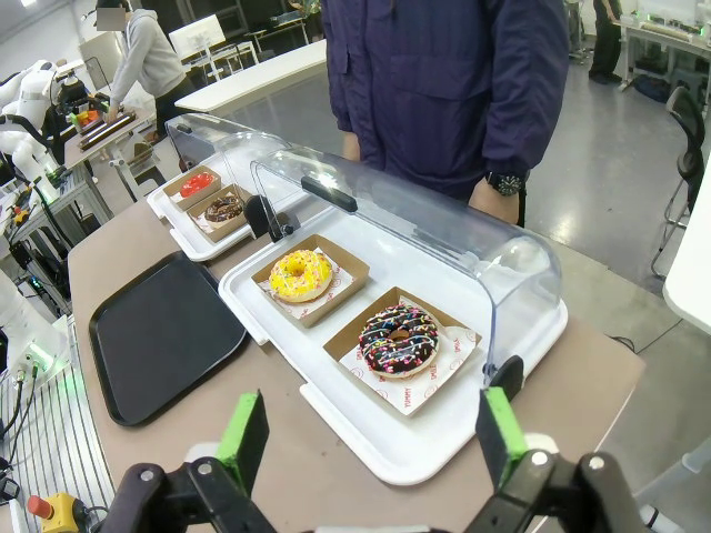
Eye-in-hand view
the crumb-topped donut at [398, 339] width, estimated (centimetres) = 9.1
